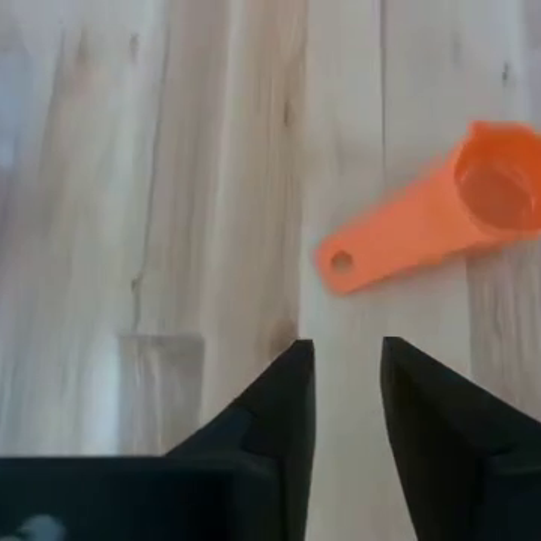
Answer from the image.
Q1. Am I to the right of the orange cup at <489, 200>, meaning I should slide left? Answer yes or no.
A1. no

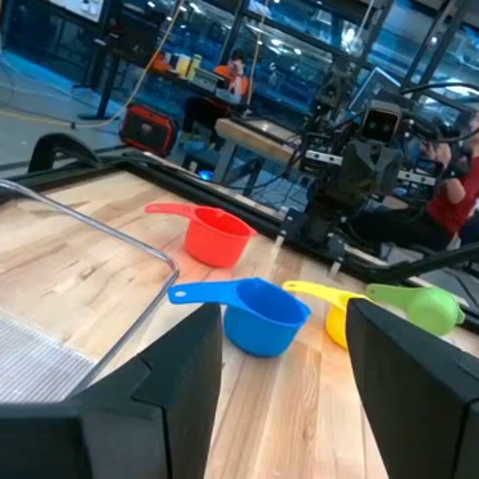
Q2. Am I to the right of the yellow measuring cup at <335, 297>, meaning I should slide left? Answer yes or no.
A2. no

